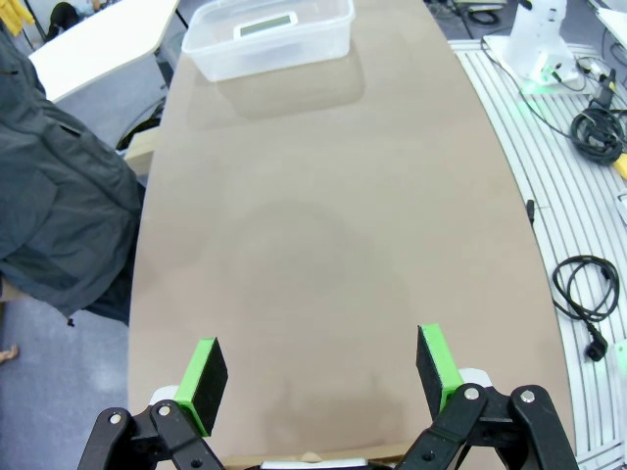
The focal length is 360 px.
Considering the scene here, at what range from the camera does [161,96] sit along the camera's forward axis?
2.15 meters

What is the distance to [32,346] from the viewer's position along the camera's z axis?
1481mm

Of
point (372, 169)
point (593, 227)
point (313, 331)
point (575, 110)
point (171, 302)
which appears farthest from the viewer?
point (575, 110)

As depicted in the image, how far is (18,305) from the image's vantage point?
1.60m

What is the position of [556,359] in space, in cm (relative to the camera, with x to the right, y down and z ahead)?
(30.8, 15.3, 36.6)

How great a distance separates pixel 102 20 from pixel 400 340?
1.53 meters

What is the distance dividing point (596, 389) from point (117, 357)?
1.72 metres

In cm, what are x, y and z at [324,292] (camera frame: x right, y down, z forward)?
(1.0, 6.6, 45.4)

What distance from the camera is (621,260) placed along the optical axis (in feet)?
1.70

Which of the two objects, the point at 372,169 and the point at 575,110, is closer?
the point at 372,169

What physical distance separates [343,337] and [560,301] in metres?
0.40

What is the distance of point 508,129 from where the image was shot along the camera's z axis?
674 mm

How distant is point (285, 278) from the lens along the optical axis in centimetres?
47.0

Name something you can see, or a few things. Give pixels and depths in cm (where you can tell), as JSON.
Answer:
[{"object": "tub", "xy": [323, 40], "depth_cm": 56.9}, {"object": "clock", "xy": [265, 25]}]

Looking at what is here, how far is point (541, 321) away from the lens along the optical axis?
391mm

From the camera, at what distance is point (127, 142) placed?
193.4 cm

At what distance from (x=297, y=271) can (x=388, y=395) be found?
0.20 metres

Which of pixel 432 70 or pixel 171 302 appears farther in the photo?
pixel 432 70
